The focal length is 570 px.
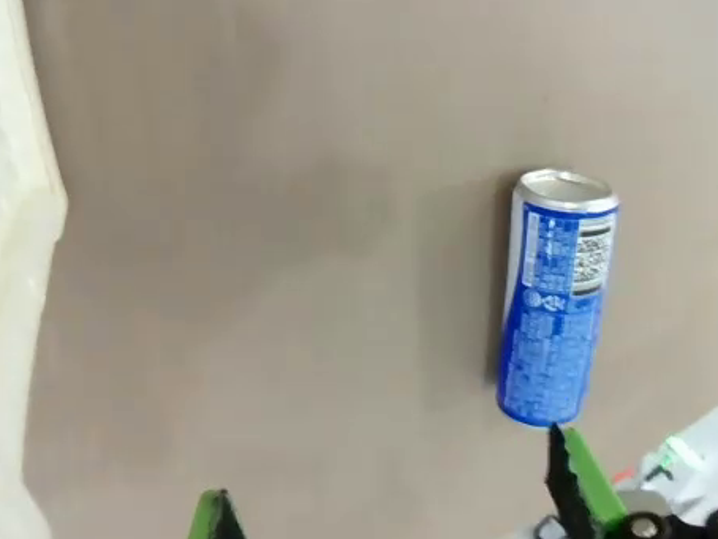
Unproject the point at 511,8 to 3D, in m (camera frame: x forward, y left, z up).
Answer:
(0.239, -0.069, 0.120)

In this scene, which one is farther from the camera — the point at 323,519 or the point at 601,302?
the point at 323,519

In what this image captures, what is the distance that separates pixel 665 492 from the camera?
737 millimetres

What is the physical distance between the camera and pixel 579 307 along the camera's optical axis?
0.873 feet

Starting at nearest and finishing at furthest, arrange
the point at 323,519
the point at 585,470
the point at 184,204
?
the point at 585,470
the point at 184,204
the point at 323,519

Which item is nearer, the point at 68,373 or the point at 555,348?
the point at 68,373

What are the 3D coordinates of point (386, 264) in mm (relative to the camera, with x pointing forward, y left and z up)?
(271, -13, 2)

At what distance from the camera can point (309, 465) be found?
0.306 metres

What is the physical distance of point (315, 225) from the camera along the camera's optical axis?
0.248 m

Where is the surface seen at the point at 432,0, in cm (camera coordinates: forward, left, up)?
(22.4, -3.1, 11.4)

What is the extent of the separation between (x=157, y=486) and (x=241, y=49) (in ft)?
0.708

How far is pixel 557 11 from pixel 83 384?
0.281 metres

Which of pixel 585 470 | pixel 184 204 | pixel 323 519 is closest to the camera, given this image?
pixel 585 470

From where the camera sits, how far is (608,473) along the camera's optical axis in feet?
1.491

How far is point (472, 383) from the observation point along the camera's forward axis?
0.329m

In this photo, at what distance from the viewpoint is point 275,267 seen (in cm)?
24.9

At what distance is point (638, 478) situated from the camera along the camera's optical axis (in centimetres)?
73.7

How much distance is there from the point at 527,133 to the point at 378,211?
0.086m

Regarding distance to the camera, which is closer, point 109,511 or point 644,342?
point 109,511

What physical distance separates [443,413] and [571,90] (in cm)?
19.6

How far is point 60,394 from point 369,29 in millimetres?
206

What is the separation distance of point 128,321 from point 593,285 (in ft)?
0.703

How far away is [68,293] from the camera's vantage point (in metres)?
0.215
